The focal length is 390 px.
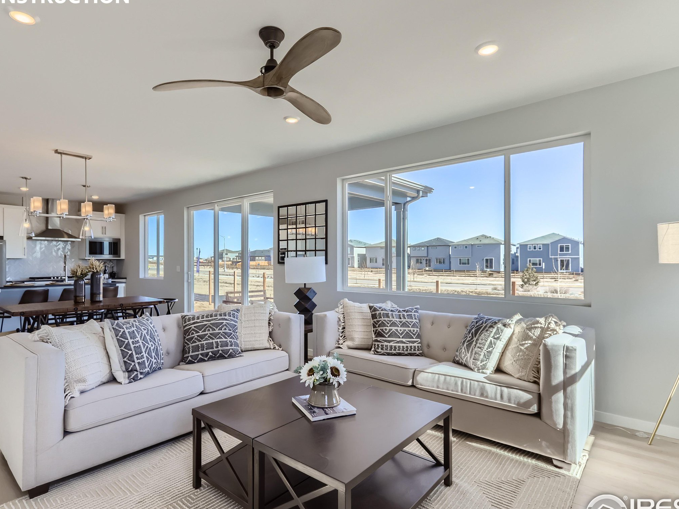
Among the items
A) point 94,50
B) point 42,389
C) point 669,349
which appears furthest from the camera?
point 669,349

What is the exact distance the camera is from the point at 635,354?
9.79 feet

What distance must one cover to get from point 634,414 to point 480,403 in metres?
1.27

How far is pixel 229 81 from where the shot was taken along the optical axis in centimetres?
221

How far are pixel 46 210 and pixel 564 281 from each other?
9.31 meters

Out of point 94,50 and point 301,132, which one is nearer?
point 94,50

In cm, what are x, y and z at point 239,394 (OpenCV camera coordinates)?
(-60, 84, 229)

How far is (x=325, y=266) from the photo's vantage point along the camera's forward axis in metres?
4.66

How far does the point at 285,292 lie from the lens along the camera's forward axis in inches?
215

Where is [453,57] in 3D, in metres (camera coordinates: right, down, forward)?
(0.75, -1.30, 2.65)

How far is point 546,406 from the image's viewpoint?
7.92ft

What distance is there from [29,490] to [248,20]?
8.97ft

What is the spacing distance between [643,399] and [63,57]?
15.3 ft

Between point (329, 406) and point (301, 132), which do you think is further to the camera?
point (301, 132)

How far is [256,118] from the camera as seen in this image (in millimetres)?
3745

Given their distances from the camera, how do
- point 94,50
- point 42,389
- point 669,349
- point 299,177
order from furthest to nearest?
point 299,177
point 669,349
point 94,50
point 42,389

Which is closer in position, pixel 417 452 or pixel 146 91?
pixel 417 452

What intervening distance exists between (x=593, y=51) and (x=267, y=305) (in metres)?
3.10

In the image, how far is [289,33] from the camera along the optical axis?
2272 millimetres

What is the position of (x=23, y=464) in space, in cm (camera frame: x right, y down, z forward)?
(-161, 107, 190)

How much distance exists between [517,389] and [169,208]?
6.87 metres

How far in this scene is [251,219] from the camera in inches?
246

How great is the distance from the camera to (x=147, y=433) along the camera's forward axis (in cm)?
239
